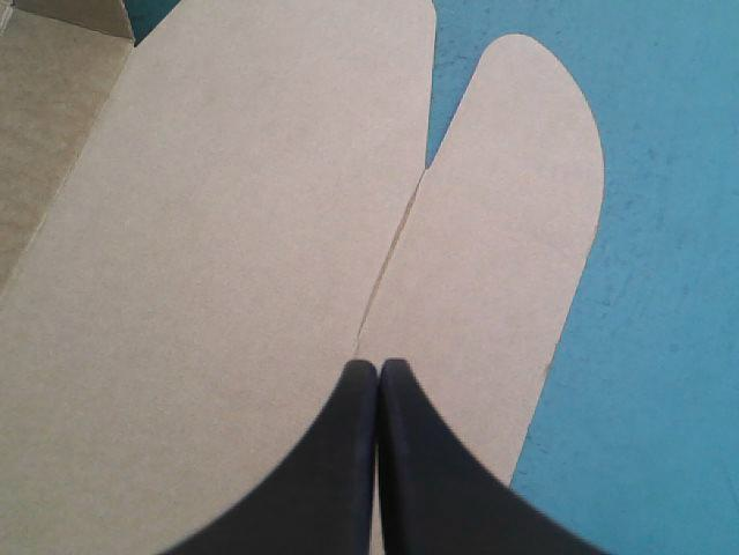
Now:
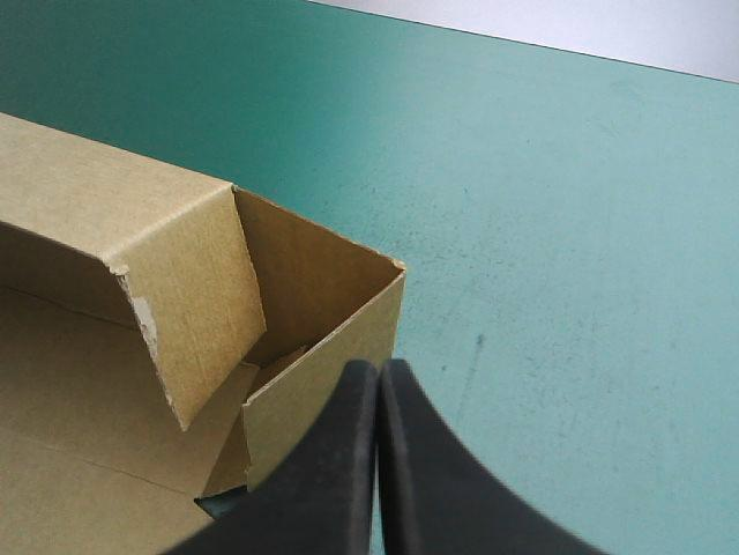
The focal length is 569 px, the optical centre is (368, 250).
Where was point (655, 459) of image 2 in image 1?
[728, 336]
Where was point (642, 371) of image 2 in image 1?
[729, 220]
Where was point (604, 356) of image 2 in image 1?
[679, 200]
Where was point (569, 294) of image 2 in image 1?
[642, 111]
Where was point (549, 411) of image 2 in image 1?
[593, 272]
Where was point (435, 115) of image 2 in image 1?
out of view
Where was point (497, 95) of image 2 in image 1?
out of view
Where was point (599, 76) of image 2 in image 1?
out of view
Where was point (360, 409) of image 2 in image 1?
on the gripper
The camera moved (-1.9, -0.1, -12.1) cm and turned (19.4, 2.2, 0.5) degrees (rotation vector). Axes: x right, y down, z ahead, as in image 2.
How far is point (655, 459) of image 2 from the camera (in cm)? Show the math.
Match in image 1: (728, 336)
Lens distortion: small
Corrected for the turn = (728, 336) rotated by (-19.4, -2.2, -0.5) degrees = (739, 544)
Disparity in y = 544 - 459 = 85 px
Pixels from centre = 544 - 250 = 294 px
Depth = (focal length * move down - pixels from centre * move ahead) / disparity = (569 * (-0.1) - 294 * (-12.1)) / 85 = (-56.9 - (-3557.4)) / 85 = 3500.5 / 85 = 41.2 cm
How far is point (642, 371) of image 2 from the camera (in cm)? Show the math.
Match in image 1: (729, 220)
Lens distortion: small
Corrected for the turn = (729, 220) rotated by (-19.4, -2.2, -0.5) degrees = (713, 412)
Disparity in x = 713 - 642 = 71 px
Pixels from centre = 713 - 368 = 345 px
Depth = (focal length * move right - pixels from centre * move ahead) / disparity = (569 * (-1.9) - 345 * (-12.1)) / 71 = (-1081.1 - (-4174.5)) / 71 = 3093.4 / 71 = 43.6 cm
